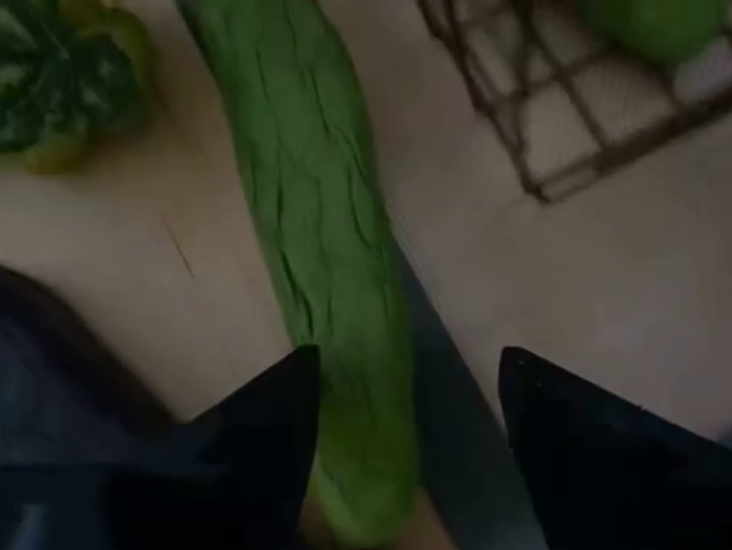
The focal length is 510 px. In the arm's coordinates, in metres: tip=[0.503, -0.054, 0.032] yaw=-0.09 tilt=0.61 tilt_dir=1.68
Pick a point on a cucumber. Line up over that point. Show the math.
Cucumber: pixel (316, 257)
Going straight down, the gripper lands at: (427, 382)
Offset right in the picture ≈ -0.024 m
Offset up in the picture ≈ 0.028 m
Picture right, in the arm's axes = (cos(yaw), sin(yaw)) = (cos(-0.09), sin(-0.09)) = (0.996, -0.090)
Picture up, in the arm's axes = (-sin(yaw), cos(yaw)) = (0.090, 0.996)
Move = offset right × picture right + offset up × picture up = -0.024 × (0.996, -0.090) + 0.028 × (0.090, 0.996) = (-0.021, 0.030) m
Goal = tip + move = (0.503, -0.054) + (-0.021, 0.030) = (0.482, -0.024) m
Distance to move = √((-0.021)² + 0.030²) = 0.037 m
Lined up before moving (within 0.02 m)? 0.037 ≥ 0.02, so no
